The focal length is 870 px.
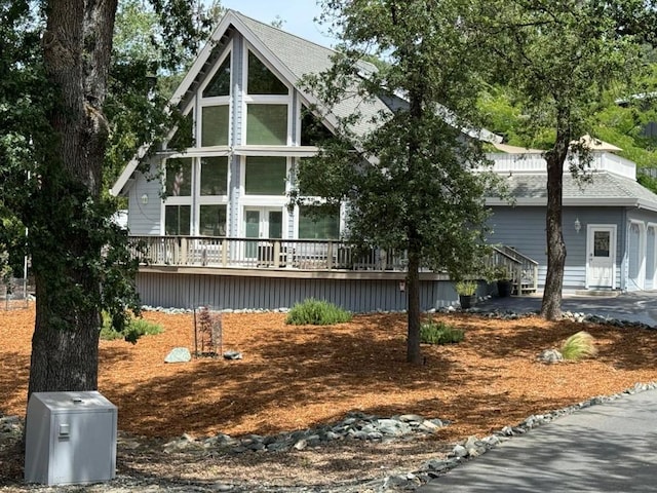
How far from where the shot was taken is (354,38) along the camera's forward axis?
15039 mm

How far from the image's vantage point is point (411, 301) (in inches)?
619

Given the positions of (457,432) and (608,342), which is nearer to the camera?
(457,432)

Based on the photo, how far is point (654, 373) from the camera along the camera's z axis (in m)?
13.8

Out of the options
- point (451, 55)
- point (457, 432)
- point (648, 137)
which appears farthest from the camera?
point (648, 137)

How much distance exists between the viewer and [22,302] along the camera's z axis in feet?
83.8

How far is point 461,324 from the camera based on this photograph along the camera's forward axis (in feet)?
65.3

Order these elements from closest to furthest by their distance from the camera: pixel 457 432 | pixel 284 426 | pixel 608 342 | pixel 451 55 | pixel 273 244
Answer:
pixel 457 432, pixel 284 426, pixel 451 55, pixel 608 342, pixel 273 244

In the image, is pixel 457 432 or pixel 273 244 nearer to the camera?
pixel 457 432

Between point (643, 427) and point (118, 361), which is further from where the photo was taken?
point (118, 361)

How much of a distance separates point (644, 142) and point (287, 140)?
1686 cm

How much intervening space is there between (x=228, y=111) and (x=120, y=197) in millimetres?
5736

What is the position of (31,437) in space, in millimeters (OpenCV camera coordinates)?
(-2818, 1806, 8250)

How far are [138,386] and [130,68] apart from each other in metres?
6.38

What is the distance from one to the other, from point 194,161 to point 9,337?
8217mm

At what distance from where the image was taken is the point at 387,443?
9.83 meters

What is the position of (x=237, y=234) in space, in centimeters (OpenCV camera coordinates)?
(-259, -34, 2483)

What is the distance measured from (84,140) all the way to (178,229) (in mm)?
16955

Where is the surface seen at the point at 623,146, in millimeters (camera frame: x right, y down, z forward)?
(11184, -3793, 32969)

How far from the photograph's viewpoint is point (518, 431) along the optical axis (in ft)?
29.6

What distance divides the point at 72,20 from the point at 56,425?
14.1 ft

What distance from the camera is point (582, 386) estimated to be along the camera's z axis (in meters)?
12.9

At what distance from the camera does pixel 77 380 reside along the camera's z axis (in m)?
9.36
